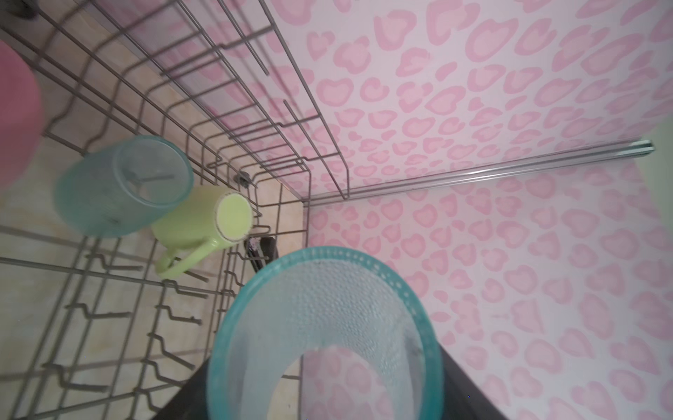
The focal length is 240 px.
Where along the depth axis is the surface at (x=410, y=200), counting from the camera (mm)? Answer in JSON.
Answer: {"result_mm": 779}
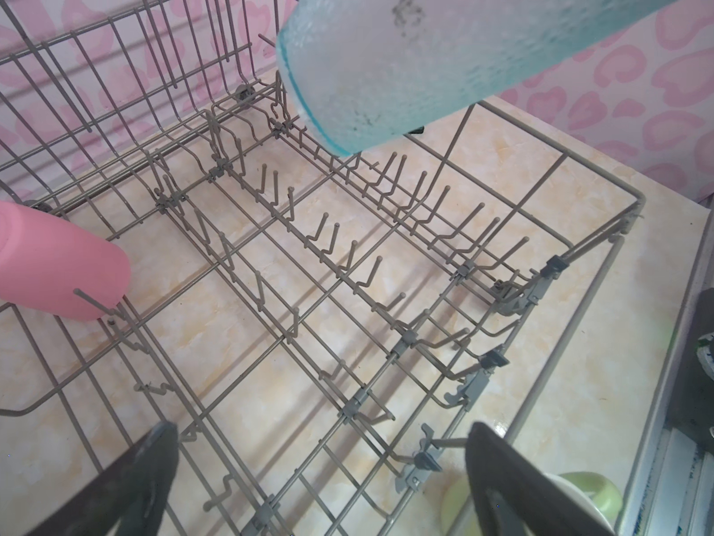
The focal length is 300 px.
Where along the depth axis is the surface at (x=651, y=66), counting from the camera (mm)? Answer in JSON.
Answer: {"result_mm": 526}
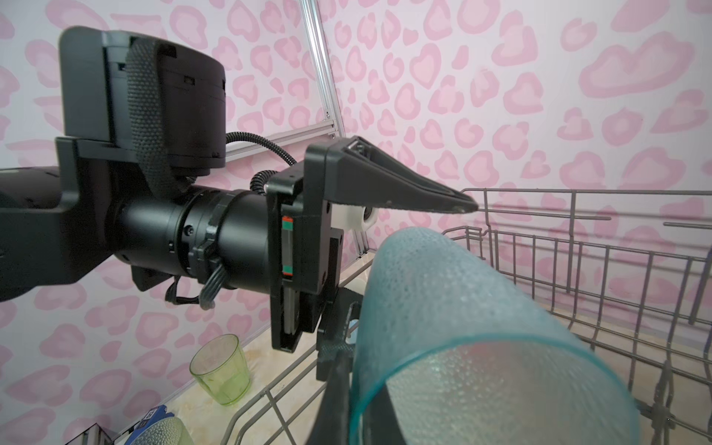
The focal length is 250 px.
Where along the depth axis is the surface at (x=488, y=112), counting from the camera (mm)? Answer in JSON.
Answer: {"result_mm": 474}
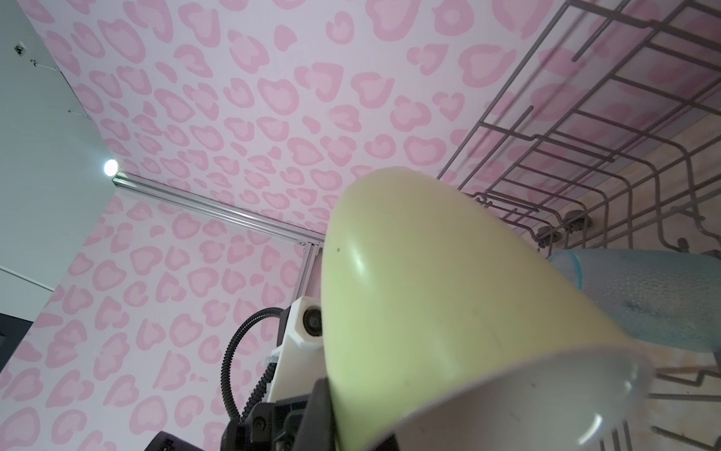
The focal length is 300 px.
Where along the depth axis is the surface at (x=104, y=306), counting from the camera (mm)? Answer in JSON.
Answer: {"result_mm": 666}
